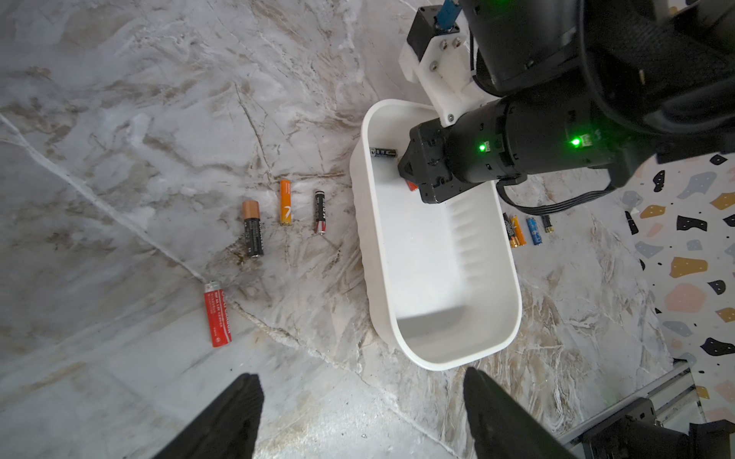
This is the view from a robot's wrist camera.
Input: Work out how far point <523, 152> is from the camera's viewpoint. [cm] Round it.
Output: 17 cm
Input: Is point <116, 28> less than 10 cm out from the lens?
Output: no
Input: Which object, point <650, 21> or point <92, 108>, has more distance to the camera?
Output: point <92, 108>
